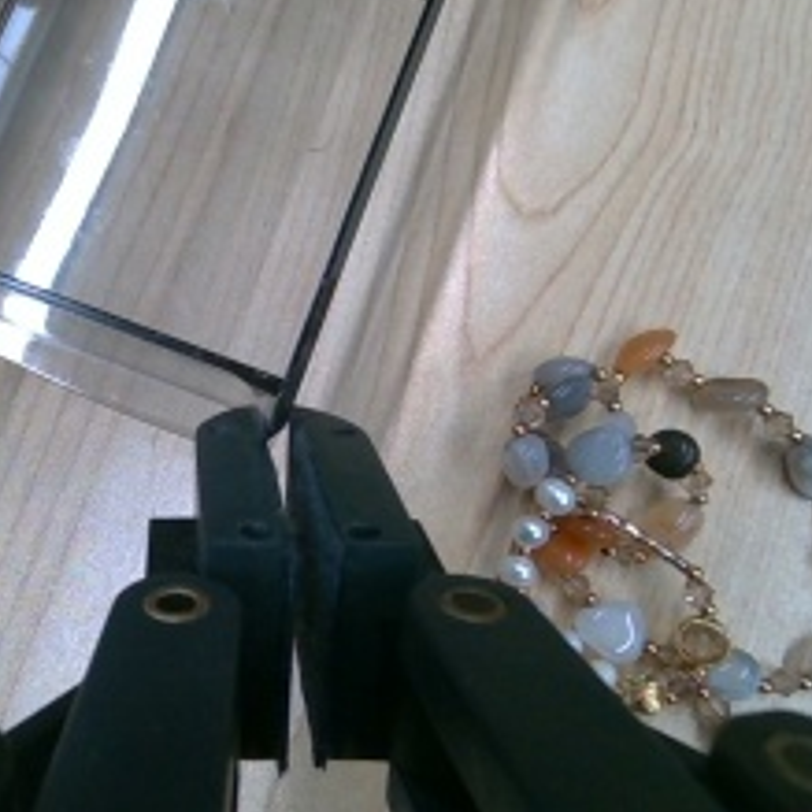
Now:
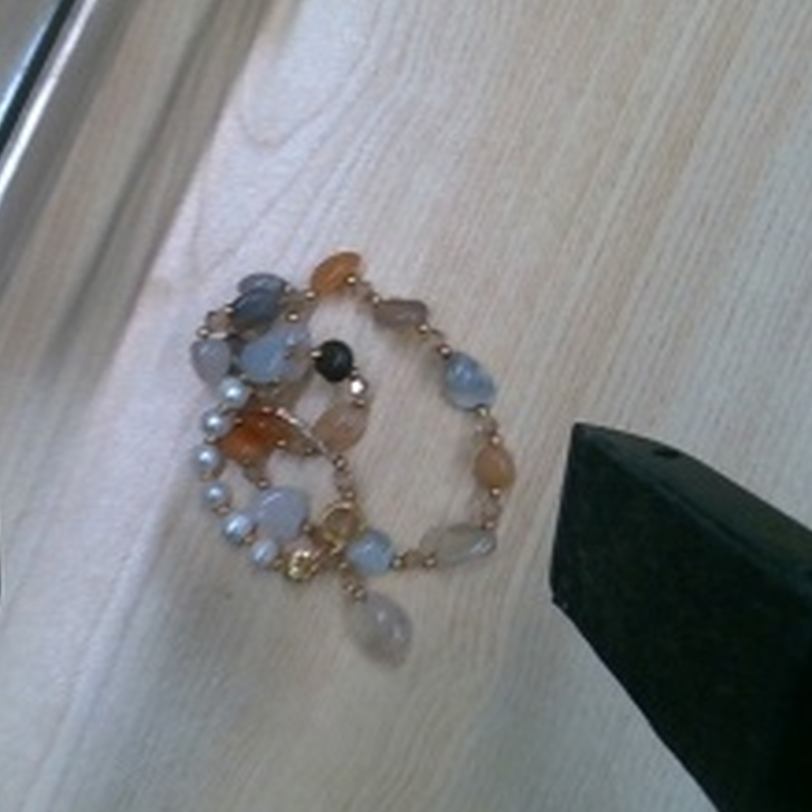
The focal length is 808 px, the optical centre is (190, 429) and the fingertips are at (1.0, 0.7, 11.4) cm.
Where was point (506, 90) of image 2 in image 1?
[809, 141]
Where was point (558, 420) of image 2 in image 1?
out of view
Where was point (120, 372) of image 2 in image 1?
[394, 473]
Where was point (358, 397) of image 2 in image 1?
[699, 493]
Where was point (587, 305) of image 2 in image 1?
out of view
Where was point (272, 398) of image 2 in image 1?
[601, 500]
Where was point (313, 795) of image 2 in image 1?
out of view
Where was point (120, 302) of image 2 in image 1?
[384, 394]
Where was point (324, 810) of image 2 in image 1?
out of view
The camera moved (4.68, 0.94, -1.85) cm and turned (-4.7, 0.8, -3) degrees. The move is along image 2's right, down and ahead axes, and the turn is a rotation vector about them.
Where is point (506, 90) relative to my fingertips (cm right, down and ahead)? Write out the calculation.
In image 1: (809, 141)
Lens distortion: small
Corrected for the turn = (809, 141) rotated by (4.7, -0.8, 3) degrees = (827, 101)
Parallax in x = 827 − 506 = 321 px
Pixels from centre = 827 − 190 = 637 px
Depth = (focal length × move right − pixels from centre × move ahead) ÷ parallax = (808 × 4.68 − 637 × (-1.85)) ÷ 321 = (3781.44 − (-1178.45)) ÷ 321 = 4959.89 ÷ 321 = 15.5 cm
Right of the camera = (x − centre x) × depth ÷ focal length = (506 − 190) × 15.5 ÷ 808 = 6.1 cm
Down from the camera = (y − centre y) × depth ÷ focal length = (90 − 429) × 15.5 ÷ 808 = -6.5 cm
Offset = (right, down, depth) − fingertips = (6.1, -6.5, 15.5) − (1.0, 0.7, 11.4) = (5.1, -7.2, 4.1) cm
Between the fingers? no
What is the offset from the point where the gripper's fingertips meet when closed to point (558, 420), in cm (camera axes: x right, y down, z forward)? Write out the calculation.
In image 1: out of view, so can't triangulate
Depth by eye ≈ 14.4 cm
Right of the camera = (x − centre x) × depth ÷ focal length = (558 − 190) × 14.4 ÷ 808 = 6.6 cm
Down from the camera = (y − centre y) × depth ÷ focal length = (420 − 429) × 14.4 ÷ 808 = -0.2 cm
Offset = (right, down, depth) − fingertips = (6.6, -0.2, 14.4) − (1.0, 0.7, 11.4) = (5.6, -0.9, 3.0) cm
Between the fingers? no
